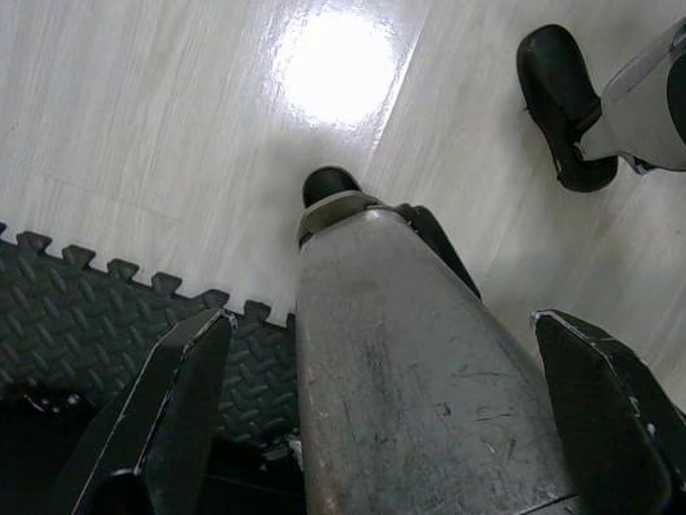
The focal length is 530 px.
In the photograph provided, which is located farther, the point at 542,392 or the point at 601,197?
the point at 601,197

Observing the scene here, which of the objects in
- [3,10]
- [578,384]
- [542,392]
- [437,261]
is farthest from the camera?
[3,10]

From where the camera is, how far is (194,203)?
2.011ft

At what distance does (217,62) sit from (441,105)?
258 mm

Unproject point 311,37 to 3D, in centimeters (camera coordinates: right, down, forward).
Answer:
(-3.5, -24.5, 57.3)

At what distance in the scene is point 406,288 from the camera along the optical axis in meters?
0.164

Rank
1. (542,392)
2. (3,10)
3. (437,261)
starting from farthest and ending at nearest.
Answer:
(3,10)
(437,261)
(542,392)

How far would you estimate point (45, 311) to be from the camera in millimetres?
604

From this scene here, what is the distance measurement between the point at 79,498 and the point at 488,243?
23.76 inches

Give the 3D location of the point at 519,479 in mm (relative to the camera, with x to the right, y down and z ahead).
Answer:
(34, 42, 100)

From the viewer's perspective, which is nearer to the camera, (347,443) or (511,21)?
(347,443)

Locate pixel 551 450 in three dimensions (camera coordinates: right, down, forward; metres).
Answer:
(0.041, 0.037, 0.102)

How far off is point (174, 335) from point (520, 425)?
0.071 metres

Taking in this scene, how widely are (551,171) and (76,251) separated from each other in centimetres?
56.4

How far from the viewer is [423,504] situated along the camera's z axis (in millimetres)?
103

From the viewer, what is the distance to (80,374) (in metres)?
0.614

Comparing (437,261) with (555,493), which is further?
(437,261)

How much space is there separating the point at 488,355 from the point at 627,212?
588 mm

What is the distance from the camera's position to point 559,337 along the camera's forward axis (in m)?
0.098

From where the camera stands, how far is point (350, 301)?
0.169 meters

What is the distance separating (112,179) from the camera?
0.600 meters

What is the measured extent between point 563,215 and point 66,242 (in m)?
0.588

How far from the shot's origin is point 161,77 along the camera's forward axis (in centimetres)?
58.0
